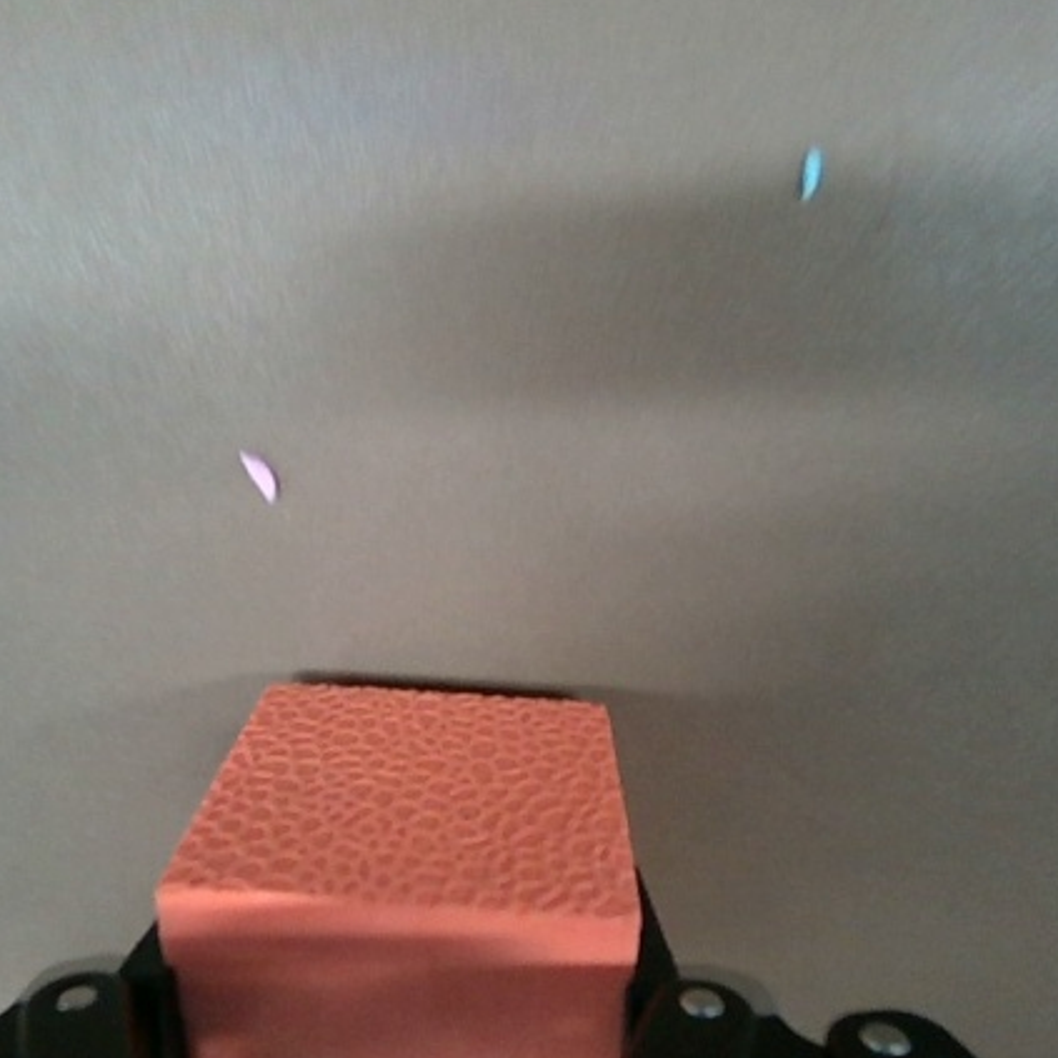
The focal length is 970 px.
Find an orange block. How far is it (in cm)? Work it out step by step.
Position in the image: (401, 884)
Opposite edges: (161, 922), (639, 922)
Size in pixels = 639 − 161 = 478 px
Real size ≈ 6.1 cm
Distance = focal length × real size / size in pixels = 970 × 6.1 / 478 = 12.4 cm
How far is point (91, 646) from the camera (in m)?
0.18
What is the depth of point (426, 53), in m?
0.14
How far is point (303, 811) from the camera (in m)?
0.14
